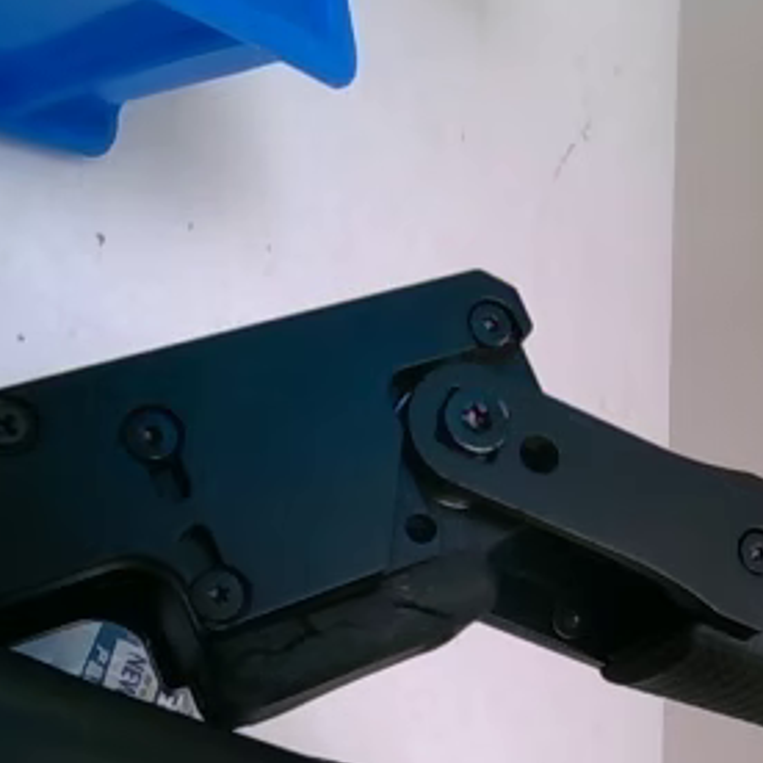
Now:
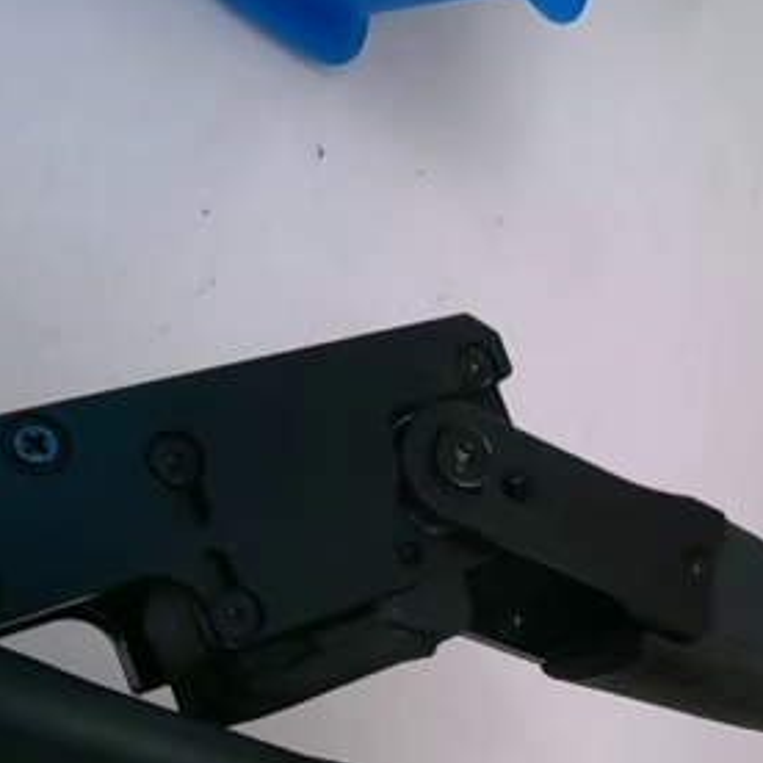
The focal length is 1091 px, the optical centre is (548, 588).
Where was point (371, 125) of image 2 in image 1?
[139, 208]
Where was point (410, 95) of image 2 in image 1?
[163, 166]
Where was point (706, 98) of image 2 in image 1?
[403, 86]
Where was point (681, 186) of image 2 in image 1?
[405, 178]
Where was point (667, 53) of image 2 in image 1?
[362, 53]
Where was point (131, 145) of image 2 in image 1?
out of view
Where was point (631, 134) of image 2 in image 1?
[353, 141]
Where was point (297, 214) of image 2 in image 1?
[100, 319]
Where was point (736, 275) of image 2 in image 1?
[469, 246]
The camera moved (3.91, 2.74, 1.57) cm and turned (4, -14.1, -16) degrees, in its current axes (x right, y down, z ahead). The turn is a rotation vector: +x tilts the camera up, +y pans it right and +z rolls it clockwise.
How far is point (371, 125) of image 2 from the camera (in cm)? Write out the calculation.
Match in image 1: (139, 208)
Lens distortion: small
Without the rotation = (139, 208) rotated by (-4, 14.1, 16) degrees = (527, 252)
Shift in x = 527 - 371 = 156 px
Pixels from centre = 527 - 548 = -21 px
Depth = (focal length × move right - pixels from centre × move ahead) / shift = (1091 × 3.91 - (-21) × 1.57) / 156 = (4265.81 - (-32.97)) / 156 = 4298.78 / 156 = 27.6 cm
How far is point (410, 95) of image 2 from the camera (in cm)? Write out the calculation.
Match in image 1: (163, 166)
Lens distortion: small
Without the rotation = (163, 166) rotated by (-4, 14.1, 16) degrees = (559, 219)
Shift in x = 559 - 410 = 149 px
Pixels from centre = 559 - 548 = 11 px
Depth = (focal length × move right - pixels from centre × move ahead) / shift = (1091 × 3.91 - 11 × 1.57) / 149 = (4265.81 - 17.27) / 149 = 4248.54 / 149 = 28.5 cm
